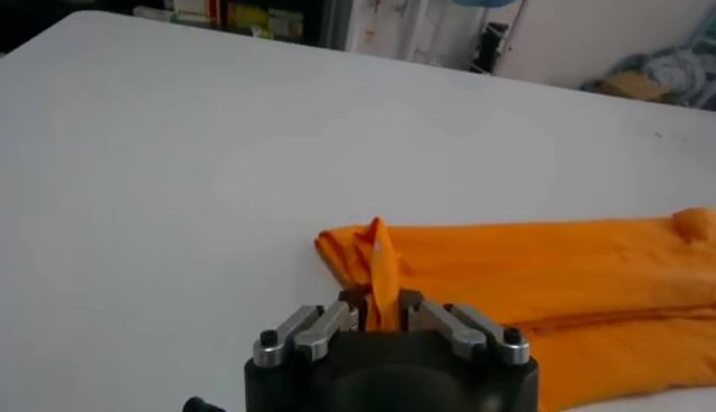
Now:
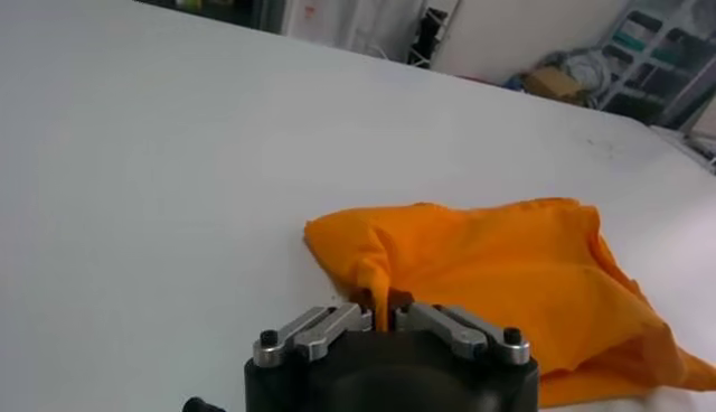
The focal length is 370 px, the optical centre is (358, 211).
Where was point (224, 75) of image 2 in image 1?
[285, 83]
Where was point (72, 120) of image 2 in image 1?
[166, 118]
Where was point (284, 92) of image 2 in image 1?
[336, 95]
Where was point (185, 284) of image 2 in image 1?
[244, 236]
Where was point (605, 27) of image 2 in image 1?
[694, 25]
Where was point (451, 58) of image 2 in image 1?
[514, 69]
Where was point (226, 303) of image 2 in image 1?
[276, 252]
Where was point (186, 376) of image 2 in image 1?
[241, 300]
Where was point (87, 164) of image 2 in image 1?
[176, 149]
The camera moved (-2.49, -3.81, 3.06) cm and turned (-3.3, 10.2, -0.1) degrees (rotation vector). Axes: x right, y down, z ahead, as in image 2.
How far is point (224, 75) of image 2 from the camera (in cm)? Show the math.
In image 1: (285, 83)
Lens distortion: small
With the camera's turn undone = (285, 83) rotated by (3.3, -10.2, 0.1) degrees = (211, 51)
Shift in y = 51 - 75 = -24 px
Pixels from centre = 51 - 211 = -160 px
Depth = (focal length · move down - pixels from centre · move ahead) / shift = (370 · (-3.81) - (-160) · 3.06) / (-24) = (-1409.7 - (-489.6)) / (-24) = -920.1 / (-24) = 38.3 cm
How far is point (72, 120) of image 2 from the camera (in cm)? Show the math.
In image 1: (166, 118)
Lens distortion: small
With the camera's turn undone = (166, 118) rotated by (3.3, -10.2, 0.1) degrees = (68, 82)
Shift in y = 82 - 120 = -38 px
Pixels from centre = 82 - 211 = -129 px
Depth = (focal length · move down - pixels from centre · move ahead) / shift = (370 · (-3.81) - (-129) · 3.06) / (-38) = (-1409.7 - (-394.74)) / (-38) = -1014.96 / (-38) = 26.7 cm
